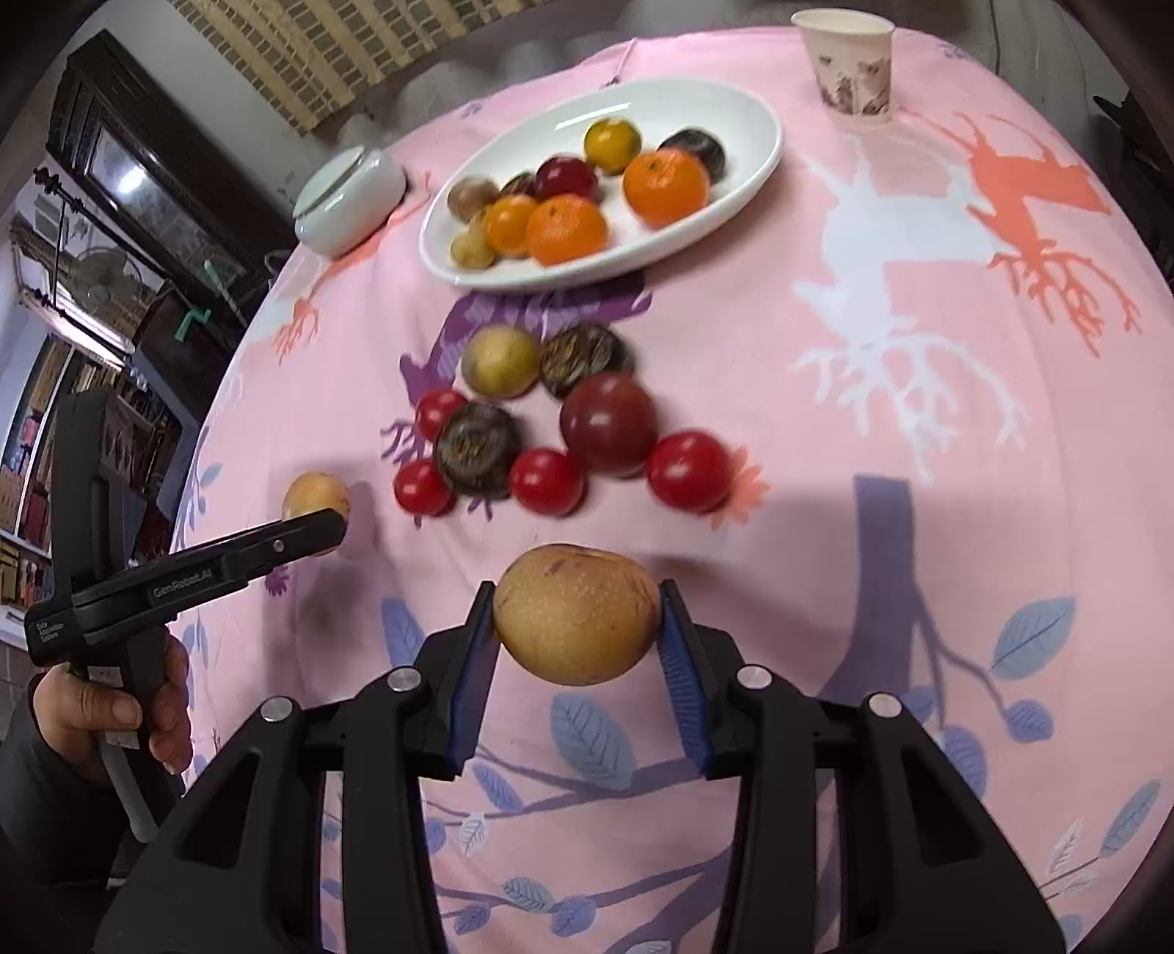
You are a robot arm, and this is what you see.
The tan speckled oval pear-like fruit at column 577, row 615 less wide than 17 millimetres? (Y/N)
N.

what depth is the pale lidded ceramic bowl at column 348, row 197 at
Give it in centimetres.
34.7 centimetres.

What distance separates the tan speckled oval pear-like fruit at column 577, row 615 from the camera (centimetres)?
9.4 centimetres.

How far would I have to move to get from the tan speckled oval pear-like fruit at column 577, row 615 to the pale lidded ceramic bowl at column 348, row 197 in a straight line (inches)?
18.5 inches.

